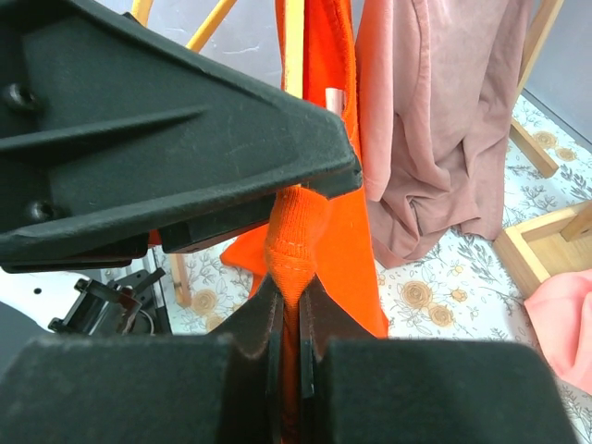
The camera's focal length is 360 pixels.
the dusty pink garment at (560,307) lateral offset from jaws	right 30.1 cm
